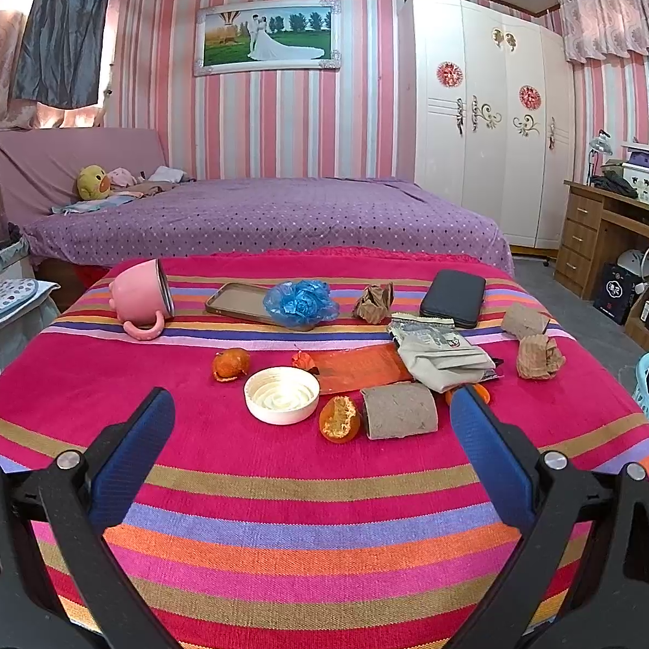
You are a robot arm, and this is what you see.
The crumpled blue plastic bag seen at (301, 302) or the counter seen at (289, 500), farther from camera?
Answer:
the crumpled blue plastic bag
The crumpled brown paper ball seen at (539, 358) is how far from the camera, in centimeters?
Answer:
about 27.0 cm
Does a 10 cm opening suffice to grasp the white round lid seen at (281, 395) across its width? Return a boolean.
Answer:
true
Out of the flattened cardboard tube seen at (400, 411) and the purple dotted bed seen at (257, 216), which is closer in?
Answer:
the flattened cardboard tube
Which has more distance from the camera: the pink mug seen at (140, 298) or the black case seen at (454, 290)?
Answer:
the black case
